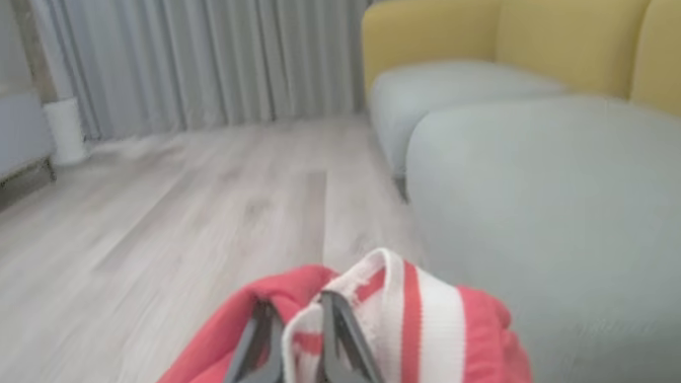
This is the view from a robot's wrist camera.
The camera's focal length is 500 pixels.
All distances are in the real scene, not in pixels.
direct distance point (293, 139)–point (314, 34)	0.88 metres
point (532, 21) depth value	2.12 metres
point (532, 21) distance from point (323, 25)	1.62 metres
